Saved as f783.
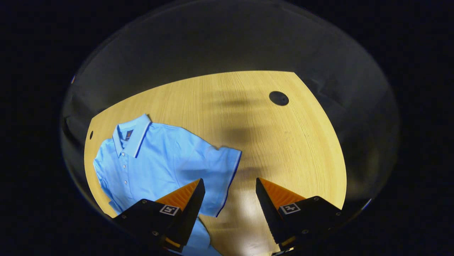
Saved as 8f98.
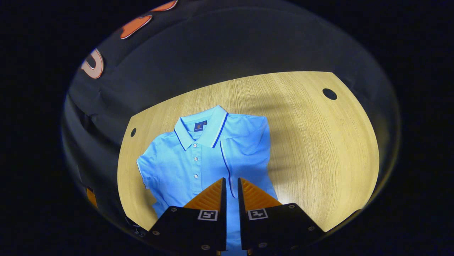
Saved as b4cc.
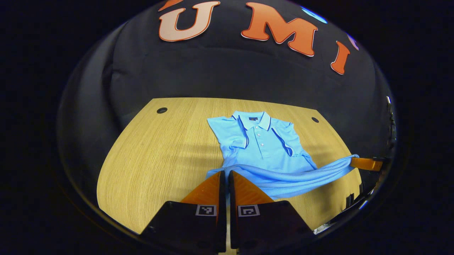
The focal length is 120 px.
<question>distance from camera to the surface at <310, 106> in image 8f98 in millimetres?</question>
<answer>Depth: 240 mm.</answer>
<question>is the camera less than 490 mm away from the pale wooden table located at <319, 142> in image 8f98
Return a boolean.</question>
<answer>true</answer>
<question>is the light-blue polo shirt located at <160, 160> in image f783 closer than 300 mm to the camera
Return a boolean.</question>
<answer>true</answer>
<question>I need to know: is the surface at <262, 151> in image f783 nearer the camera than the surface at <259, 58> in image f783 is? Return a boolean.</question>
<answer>true</answer>
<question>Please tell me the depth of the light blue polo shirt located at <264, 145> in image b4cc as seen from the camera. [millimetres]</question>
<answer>366 mm from the camera.</answer>
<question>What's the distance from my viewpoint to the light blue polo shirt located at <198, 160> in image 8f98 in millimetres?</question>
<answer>Looks like 259 mm.</answer>
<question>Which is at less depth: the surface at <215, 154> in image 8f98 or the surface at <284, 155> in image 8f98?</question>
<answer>The surface at <284, 155> in image 8f98, it seems.</answer>
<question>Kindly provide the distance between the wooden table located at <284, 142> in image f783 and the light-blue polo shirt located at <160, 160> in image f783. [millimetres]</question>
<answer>Looks like 251 mm.</answer>
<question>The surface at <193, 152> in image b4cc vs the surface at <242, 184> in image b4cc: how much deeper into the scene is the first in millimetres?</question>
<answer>Estimated 219 mm.</answer>
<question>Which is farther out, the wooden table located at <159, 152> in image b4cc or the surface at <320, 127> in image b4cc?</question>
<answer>The surface at <320, 127> in image b4cc, I'd say.</answer>
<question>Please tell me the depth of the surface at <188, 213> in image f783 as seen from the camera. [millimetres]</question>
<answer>The depth is 71 mm.</answer>
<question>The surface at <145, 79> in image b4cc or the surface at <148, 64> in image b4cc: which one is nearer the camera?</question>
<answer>It looks like the surface at <148, 64> in image b4cc is nearer.</answer>
